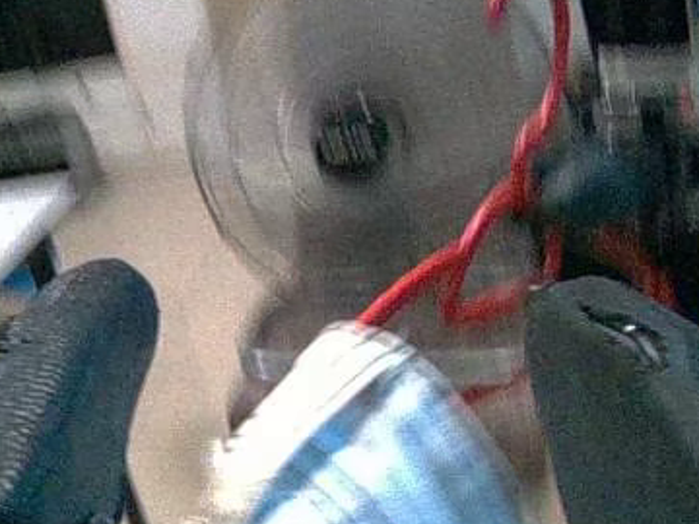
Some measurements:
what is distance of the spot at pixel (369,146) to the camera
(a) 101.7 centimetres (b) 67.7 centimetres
(a) 101.7 centimetres
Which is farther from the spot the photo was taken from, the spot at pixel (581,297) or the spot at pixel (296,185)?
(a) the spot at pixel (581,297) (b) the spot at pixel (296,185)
(b) the spot at pixel (296,185)
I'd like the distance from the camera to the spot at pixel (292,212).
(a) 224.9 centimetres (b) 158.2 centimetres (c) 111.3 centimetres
(c) 111.3 centimetres
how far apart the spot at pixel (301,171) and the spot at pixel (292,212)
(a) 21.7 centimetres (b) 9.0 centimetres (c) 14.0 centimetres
(b) 9.0 centimetres
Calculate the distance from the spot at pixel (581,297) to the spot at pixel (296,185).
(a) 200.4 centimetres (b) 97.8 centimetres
(b) 97.8 centimetres
